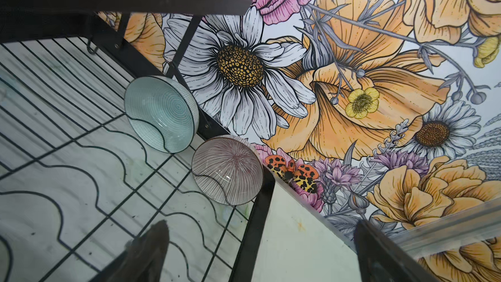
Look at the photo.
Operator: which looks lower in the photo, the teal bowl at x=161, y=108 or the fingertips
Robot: the fingertips
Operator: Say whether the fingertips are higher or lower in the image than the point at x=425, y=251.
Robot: higher
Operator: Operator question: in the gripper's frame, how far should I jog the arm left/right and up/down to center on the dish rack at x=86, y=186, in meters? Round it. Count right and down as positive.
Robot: [-0.19, 0.07]
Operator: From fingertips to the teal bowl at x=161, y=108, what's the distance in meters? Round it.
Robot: 0.27
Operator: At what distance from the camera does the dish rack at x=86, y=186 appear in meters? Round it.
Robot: 0.21
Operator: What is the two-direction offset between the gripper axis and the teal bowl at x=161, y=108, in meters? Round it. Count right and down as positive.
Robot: [-0.16, 0.03]
